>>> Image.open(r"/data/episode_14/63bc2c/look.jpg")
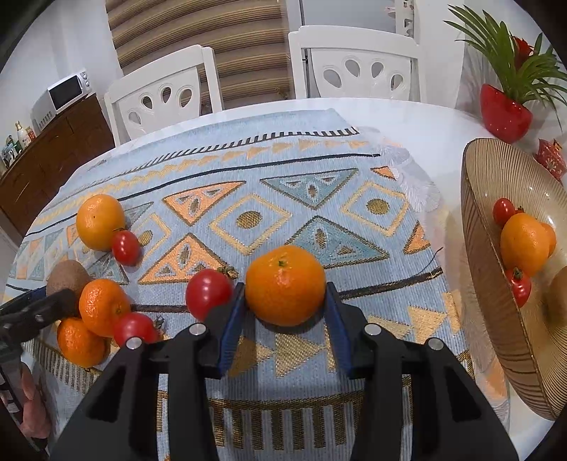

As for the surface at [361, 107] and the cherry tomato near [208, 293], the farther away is the surface at [361, 107].
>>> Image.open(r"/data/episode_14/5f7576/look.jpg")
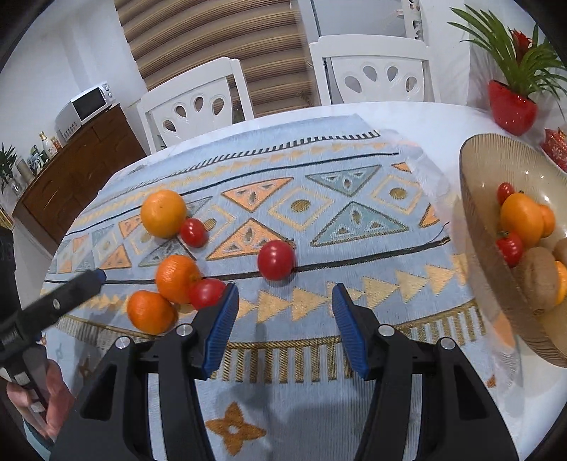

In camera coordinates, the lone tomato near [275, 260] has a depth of 16 cm.
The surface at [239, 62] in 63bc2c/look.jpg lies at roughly 117 cm from the camera.
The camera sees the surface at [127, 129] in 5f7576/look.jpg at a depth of 129 cm.
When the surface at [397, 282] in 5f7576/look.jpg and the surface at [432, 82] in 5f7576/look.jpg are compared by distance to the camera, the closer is the surface at [397, 282] in 5f7576/look.jpg.
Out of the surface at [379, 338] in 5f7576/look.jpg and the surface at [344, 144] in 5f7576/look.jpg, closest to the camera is the surface at [379, 338] in 5f7576/look.jpg.
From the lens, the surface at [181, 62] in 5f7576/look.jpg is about 114 cm away.
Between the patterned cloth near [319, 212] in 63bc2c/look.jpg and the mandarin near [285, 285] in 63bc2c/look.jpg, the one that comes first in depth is the mandarin.
